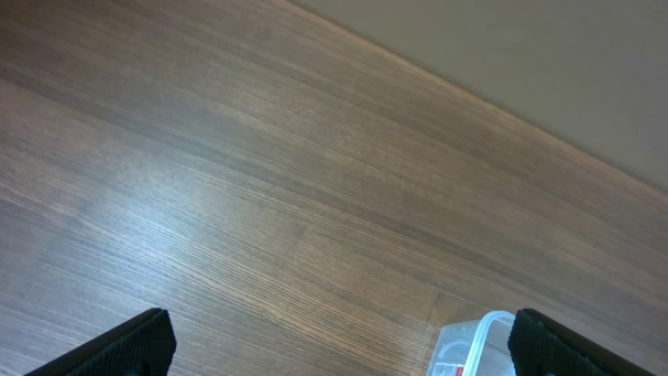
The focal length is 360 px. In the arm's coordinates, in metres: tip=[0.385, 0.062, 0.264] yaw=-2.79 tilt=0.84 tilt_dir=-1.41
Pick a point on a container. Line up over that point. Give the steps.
Container: at (470, 371)
Spot straight below the gripper: (284, 332)
Offset right in the picture ≈ 0.138 m
Offset up in the picture ≈ -0.027 m
Picture right, in the arm's axes = (cos(yaw), sin(yaw)) = (cos(-2.79), sin(-2.79)) = (-0.939, -0.344)
Picture up, in the arm's axes = (-sin(yaw), cos(yaw)) = (0.344, -0.939)
Move = offset right × picture right + offset up × picture up = 0.138 × (-0.939, -0.344) + (-0.027) × (0.344, -0.939) = (-0.139, -0.022) m
New position = tip + move = (0.385, 0.062) + (-0.139, -0.022) = (0.246, 0.040) m
Length of the move = √((-0.139)² + (-0.022)²) = 0.141 m
Already lined up (within 0.02 m)? 0.141 ≥ 0.02, so no
